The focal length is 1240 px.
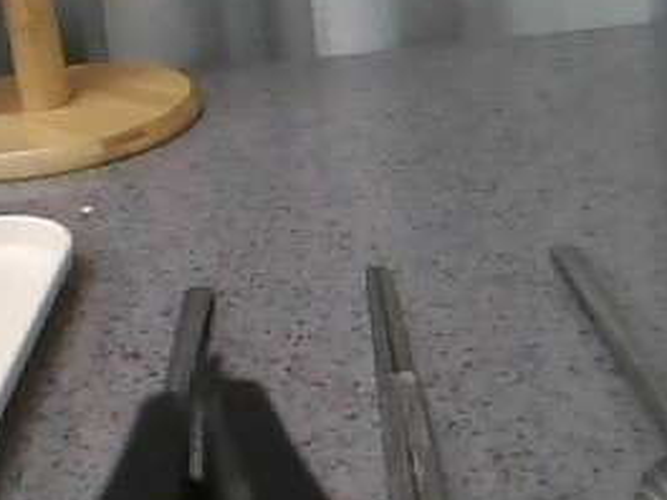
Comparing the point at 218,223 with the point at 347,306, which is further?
the point at 218,223

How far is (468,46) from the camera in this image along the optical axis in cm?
66.2

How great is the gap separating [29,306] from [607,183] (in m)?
0.216

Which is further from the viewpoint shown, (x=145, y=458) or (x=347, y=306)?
(x=347, y=306)

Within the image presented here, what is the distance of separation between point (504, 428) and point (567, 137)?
21.8 centimetres

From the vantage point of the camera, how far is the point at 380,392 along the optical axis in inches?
13.70

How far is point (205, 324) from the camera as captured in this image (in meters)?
0.393

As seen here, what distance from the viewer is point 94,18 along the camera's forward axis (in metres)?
0.670

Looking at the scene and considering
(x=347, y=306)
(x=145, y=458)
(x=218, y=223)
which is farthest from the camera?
(x=218, y=223)

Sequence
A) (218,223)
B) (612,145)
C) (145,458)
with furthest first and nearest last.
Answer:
1. (612,145)
2. (218,223)
3. (145,458)

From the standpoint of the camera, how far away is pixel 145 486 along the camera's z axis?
0.094m

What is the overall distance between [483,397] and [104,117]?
278mm

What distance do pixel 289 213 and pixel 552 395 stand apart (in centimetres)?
15.7

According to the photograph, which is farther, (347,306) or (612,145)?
(612,145)

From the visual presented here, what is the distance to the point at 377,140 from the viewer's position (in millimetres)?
539

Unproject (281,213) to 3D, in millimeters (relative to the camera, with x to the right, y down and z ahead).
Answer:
(-19, -14, 471)

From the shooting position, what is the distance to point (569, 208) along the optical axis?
1.491ft

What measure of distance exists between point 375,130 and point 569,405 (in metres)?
0.236

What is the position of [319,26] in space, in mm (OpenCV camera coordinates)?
(-7, -121, 672)

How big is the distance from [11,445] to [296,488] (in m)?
0.258

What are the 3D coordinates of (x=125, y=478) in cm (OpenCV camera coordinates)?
(-1.6, 1.7, 9.5)

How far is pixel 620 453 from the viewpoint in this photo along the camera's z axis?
0.316 meters

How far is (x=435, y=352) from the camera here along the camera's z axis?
366mm
